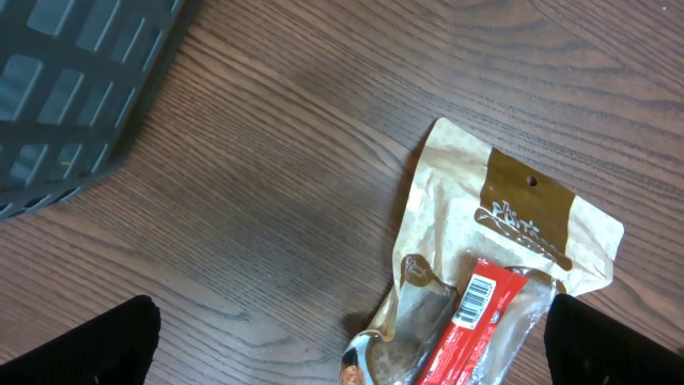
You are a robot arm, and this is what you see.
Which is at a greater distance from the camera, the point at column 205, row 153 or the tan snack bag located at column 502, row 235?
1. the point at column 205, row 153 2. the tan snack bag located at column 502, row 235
1
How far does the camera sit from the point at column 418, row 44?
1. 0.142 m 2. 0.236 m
2
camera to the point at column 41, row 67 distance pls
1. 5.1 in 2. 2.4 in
1
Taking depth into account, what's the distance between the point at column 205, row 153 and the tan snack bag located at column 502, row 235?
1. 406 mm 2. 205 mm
2
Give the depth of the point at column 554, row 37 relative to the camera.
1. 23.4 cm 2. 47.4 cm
1
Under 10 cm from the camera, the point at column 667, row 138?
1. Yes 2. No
2
